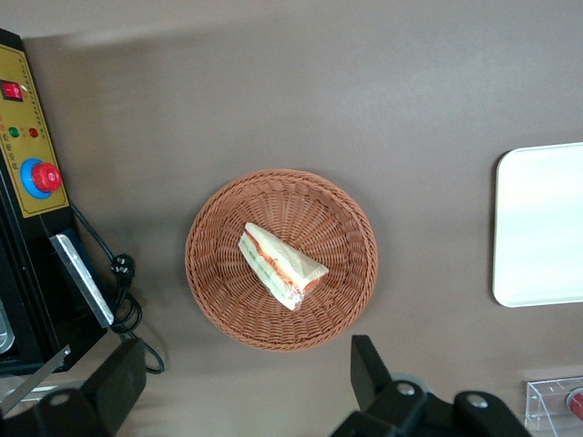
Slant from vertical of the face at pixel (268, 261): 51 degrees
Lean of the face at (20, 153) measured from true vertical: 3 degrees
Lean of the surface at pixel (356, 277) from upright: 36 degrees
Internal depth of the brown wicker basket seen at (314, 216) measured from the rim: 4.4 cm
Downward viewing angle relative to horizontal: 78 degrees
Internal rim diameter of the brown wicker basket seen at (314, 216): 27.6 cm
